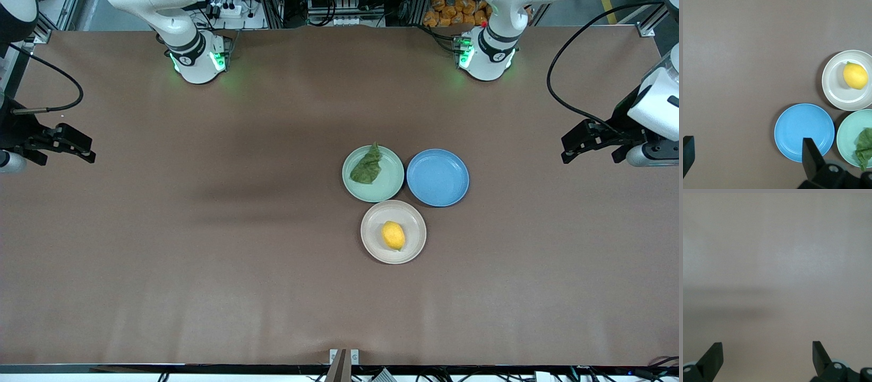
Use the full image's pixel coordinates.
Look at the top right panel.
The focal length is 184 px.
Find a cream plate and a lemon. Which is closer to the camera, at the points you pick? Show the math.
Cream plate: pixel (835, 89), depth ~ 60.6 cm
Lemon: pixel (855, 76), depth ~ 54.9 cm
Depths: 54.9 < 60.6
Answer: lemon
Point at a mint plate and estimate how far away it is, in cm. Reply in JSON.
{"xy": [848, 130], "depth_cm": 60.2}
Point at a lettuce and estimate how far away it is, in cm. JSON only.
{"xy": [867, 145], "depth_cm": 59.3}
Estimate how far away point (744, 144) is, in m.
0.627
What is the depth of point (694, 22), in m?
0.608
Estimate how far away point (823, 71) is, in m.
0.612
